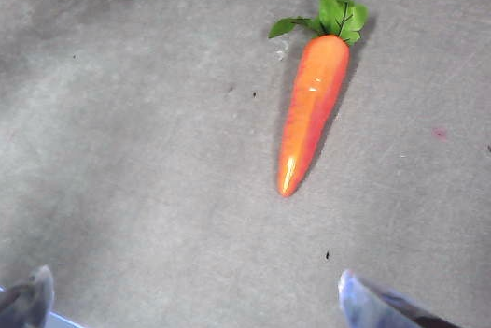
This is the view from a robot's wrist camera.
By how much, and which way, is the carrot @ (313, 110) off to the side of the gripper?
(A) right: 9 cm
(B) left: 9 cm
(A) right: 9 cm
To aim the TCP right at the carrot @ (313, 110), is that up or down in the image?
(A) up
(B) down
(A) up
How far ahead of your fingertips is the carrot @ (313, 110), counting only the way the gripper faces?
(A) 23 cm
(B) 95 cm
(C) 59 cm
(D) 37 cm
(A) 23 cm
